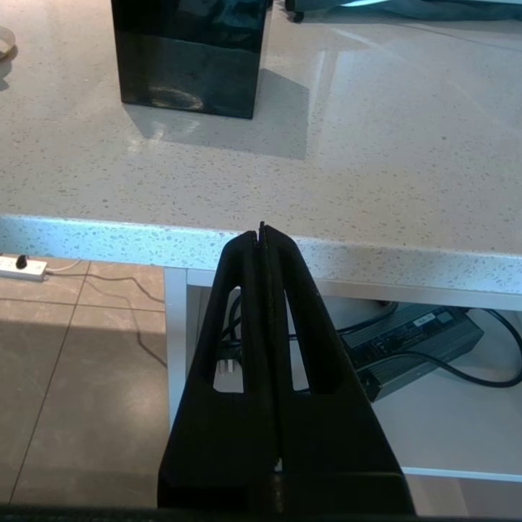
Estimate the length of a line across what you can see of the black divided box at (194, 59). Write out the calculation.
Real span ≈ 12.2 cm
Endpoints: (117, 59), (259, 59)
Span in pixels = 259 - 117 = 142 px
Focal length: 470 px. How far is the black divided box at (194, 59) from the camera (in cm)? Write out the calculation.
Depth = focal length × real span / span in pixels = 470 × 12.2 / 142 = 40.4 cm
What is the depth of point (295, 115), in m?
0.421
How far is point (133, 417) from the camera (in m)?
1.014
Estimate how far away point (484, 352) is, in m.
0.643
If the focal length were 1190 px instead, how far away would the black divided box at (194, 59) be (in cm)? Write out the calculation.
Depth = focal length × real span / span in pixels = 1190 × 12.2 / 142 = 102.2 cm
